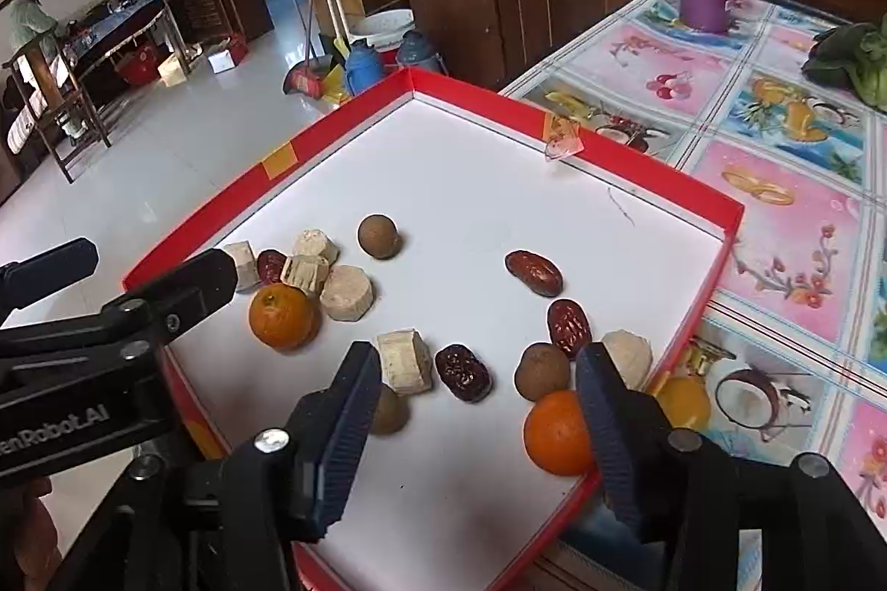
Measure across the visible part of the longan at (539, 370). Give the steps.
Actual span ~ 2.3 cm
Edge pixels: (514, 382), (567, 358)
Span in the image = sqrt((567 - 514)**2 + (382 - 358)**2) = 58 px
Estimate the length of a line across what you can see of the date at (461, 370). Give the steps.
Actual span ~ 2.7 cm
Edge pixels: (442, 349), (484, 397)
Span in the image = sqrt((484 - 442)**2 + (397 - 349)**2) = 64 px
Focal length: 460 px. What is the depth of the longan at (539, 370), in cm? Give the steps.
Depth = focal length * actual span / span in the image = 460 * 2.3 / 58 = 18.2 cm
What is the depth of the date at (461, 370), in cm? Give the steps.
Depth = focal length * actual span / span in the image = 460 * 2.7 / 64 = 19.4 cm
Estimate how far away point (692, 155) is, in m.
0.293
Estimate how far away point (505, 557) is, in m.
0.143
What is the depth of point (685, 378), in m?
0.188
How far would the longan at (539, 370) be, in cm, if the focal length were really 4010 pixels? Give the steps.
Depth = focal length * actual span / span in the image = 4010 * 2.3 / 58 = 159.0 cm
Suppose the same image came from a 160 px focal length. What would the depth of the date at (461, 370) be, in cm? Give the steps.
Depth = focal length * actual span / span in the image = 160 * 2.7 / 64 = 6.8 cm
